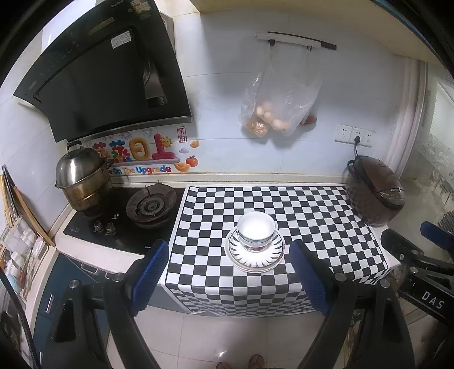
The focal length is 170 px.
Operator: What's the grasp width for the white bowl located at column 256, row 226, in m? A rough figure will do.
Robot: 0.11 m
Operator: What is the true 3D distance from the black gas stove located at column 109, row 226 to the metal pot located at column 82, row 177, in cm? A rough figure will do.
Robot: 25 cm
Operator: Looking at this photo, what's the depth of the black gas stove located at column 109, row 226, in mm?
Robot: 613 mm
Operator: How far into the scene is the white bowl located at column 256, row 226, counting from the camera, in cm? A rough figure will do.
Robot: 51 cm
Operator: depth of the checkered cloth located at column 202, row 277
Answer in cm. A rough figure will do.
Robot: 50 cm
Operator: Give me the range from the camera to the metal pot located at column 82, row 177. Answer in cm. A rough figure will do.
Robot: 57 cm
